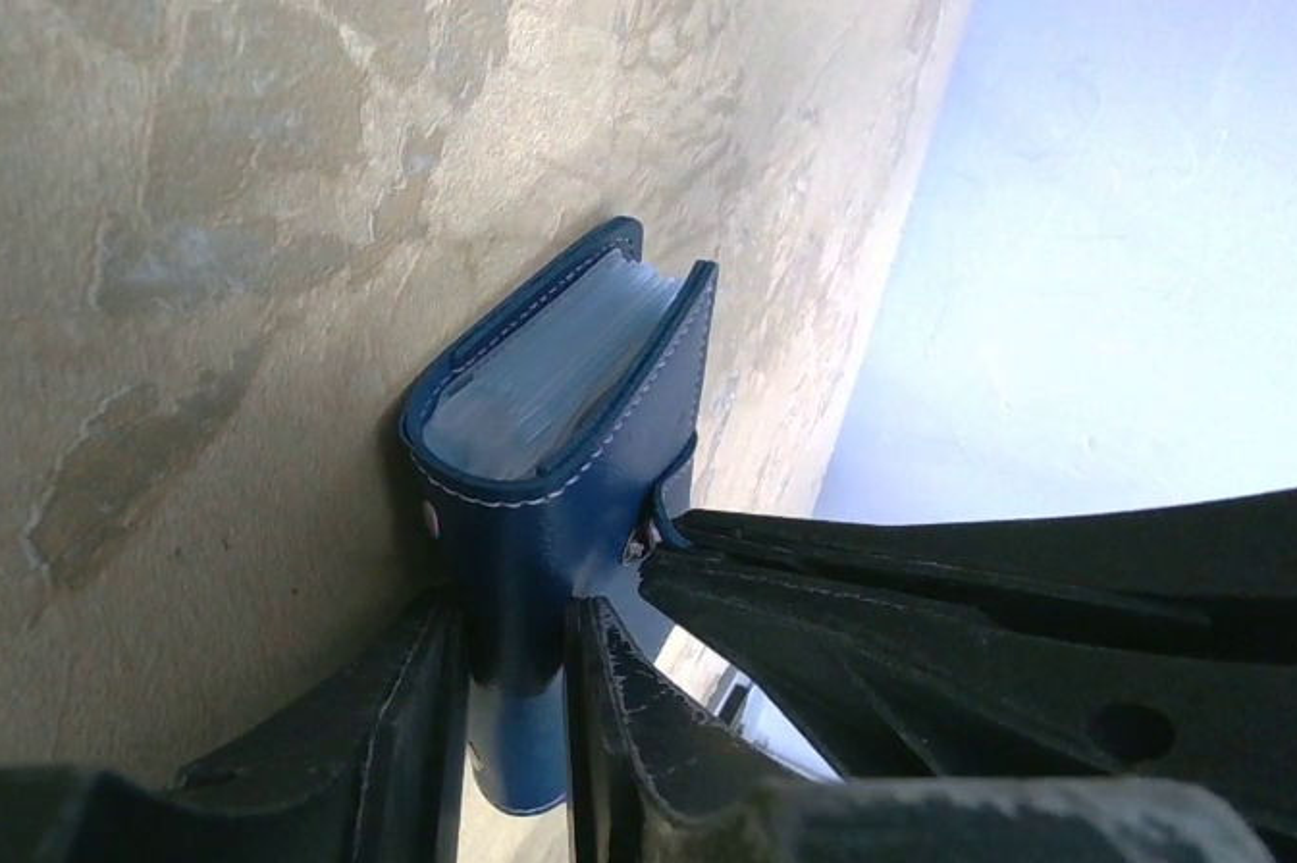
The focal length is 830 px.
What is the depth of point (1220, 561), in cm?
11.1
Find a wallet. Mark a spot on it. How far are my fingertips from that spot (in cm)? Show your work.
Where the fingertips would meet: at (520, 603), depth ≈ 14.8 cm
Wallet: at (548, 509), depth ≈ 11.5 cm
Ahead = object depth - fingertip depth = 11.5 - 14.8 = -3.3 cm
Right of the fingertips ≈ 0.5 cm
Down from the fingertips ≈ -1.8 cm
Straight-line distance = √(ahead² + right² + down²) = √((-3.3)² + 0.5² + (-1.8)²) = 3.8 cm
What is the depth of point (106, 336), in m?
0.078
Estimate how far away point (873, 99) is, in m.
0.342
